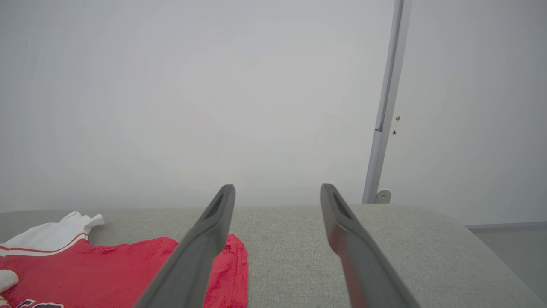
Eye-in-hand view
- does the spot at (407, 138) exceed 0.9m in distance from the camera
Return JSON.
- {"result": false}
- does the spot at (416, 215) exceed 0.2m in distance from the camera
Return JSON.
- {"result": true}
- does the spot at (264, 63) exceed 0.7m in distance from the camera
Return JSON.
- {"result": false}
- does the spot at (53, 78) exceed 0.19m in distance from the camera
Return JSON.
- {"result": true}
- does the spot at (460, 115) exceed 1.1m in distance from the camera
Return JSON.
- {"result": false}
- does the spot at (208, 125) exceed 1m in distance from the camera
Return JSON.
- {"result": false}
